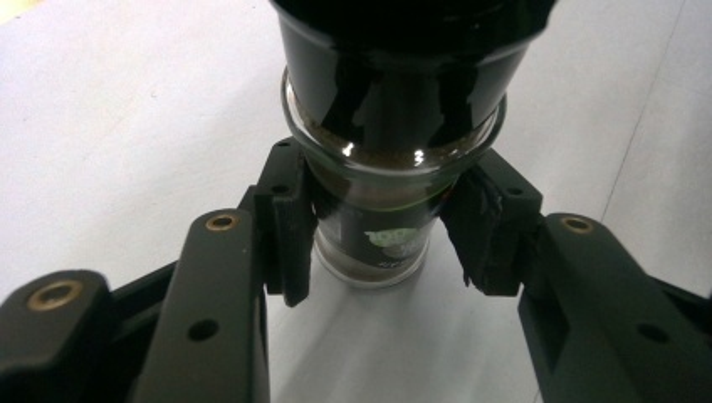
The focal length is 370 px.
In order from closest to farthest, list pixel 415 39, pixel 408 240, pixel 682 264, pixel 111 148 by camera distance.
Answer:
pixel 415 39, pixel 408 240, pixel 682 264, pixel 111 148

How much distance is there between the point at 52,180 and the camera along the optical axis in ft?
0.477

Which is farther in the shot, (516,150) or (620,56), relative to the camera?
(620,56)

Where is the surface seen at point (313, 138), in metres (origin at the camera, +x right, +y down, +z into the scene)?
(-0.007, -0.011, 0.061)

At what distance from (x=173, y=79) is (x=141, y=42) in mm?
34

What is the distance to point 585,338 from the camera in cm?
5.0

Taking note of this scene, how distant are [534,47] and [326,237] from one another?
16.1 cm

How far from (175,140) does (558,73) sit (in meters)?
0.183

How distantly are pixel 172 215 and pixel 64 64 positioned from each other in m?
0.108

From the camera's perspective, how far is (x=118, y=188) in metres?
0.144

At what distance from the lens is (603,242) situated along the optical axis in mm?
61

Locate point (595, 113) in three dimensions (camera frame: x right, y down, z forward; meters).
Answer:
(0.110, -0.041, 0.167)

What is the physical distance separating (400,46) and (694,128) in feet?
0.633

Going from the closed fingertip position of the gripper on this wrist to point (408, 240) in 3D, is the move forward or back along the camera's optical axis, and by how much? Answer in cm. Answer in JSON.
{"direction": "back", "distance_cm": 1.9}

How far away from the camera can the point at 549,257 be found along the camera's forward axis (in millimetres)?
61

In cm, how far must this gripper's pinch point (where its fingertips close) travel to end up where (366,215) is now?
3.4

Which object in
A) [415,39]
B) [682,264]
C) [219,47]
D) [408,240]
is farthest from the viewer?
[219,47]

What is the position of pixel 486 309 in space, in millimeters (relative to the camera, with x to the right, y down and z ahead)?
(44, 37, 124)

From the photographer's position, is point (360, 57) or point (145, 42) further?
point (145, 42)

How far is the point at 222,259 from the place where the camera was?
0.057m

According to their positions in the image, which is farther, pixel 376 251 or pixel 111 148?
pixel 111 148

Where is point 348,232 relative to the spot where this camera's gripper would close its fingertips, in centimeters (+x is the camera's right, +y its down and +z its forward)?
(-0.7, 1.2, -2.3)

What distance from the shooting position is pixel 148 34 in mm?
188

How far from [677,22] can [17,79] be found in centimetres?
34.0

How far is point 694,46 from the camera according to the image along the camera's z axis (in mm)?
190

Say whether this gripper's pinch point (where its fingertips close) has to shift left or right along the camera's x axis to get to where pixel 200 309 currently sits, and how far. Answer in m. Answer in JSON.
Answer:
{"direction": "left", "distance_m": 0.025}

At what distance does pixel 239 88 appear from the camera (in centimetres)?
17.1
